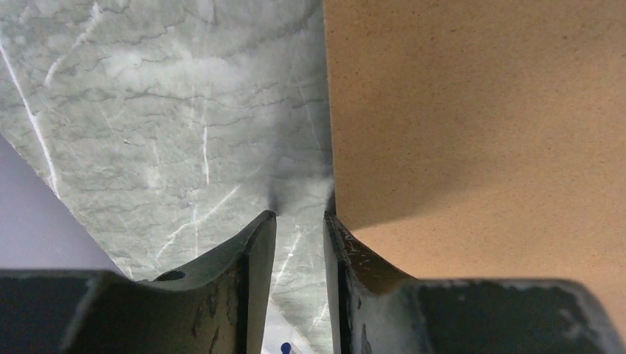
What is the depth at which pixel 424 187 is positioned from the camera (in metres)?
0.13

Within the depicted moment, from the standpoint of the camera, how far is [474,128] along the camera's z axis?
0.11m

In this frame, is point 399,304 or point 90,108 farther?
point 90,108

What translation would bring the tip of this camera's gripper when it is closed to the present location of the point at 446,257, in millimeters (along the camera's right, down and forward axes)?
(71, 20, 3)

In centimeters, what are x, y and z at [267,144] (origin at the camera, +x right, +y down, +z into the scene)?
(-1.8, -1.4, 12.7)

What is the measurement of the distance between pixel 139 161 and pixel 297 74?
0.09 m

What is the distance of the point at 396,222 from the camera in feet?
0.47

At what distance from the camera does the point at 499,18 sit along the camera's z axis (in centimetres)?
8.6

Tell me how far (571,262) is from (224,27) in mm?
175

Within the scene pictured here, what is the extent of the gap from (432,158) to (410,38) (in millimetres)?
45

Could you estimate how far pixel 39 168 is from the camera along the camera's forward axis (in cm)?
15.6

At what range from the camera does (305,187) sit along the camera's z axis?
0.459 ft

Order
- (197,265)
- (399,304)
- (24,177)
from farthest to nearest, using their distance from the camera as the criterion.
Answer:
(24,177)
(197,265)
(399,304)

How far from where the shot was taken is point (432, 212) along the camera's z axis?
0.14 m

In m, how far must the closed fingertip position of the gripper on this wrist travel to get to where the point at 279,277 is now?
0.06

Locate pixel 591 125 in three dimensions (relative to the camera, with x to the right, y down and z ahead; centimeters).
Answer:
(9.0, -1.7, 10.2)

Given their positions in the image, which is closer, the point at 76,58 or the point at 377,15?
the point at 377,15

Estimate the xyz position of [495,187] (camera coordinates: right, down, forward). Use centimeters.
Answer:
(7.1, 0.3, 12.2)

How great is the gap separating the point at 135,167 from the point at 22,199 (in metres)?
0.08

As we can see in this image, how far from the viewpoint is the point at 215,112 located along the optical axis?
0.395ft

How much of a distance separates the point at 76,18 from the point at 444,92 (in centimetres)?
12.2

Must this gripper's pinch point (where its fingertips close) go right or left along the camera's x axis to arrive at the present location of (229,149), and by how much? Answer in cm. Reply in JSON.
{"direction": "left", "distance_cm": 2.8}

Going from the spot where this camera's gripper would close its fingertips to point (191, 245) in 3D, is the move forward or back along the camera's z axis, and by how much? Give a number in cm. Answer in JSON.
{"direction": "forward", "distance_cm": 3.4}

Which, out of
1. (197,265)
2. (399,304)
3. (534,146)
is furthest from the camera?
(534,146)

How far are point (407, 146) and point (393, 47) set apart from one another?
0.119ft

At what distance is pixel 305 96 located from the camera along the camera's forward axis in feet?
0.36

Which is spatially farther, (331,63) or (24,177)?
(24,177)
